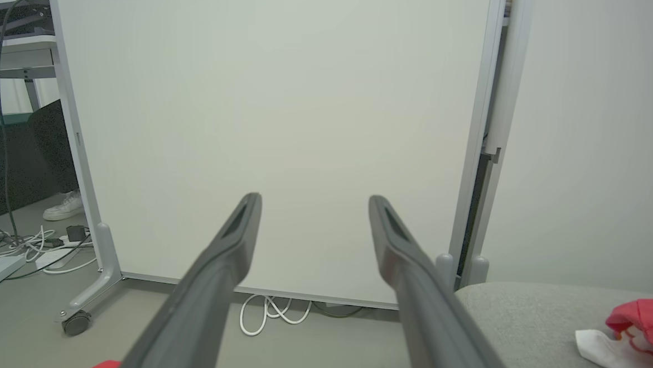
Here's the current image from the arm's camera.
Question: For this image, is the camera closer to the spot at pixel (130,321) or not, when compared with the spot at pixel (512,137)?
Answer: no

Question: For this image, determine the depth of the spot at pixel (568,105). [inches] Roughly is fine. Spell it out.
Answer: twenty-two inches

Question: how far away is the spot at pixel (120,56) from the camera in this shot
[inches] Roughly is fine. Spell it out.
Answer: twenty-five inches

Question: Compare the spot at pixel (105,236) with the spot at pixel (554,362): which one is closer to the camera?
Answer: the spot at pixel (554,362)

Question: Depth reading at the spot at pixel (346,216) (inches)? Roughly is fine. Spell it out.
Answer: twenty-seven inches

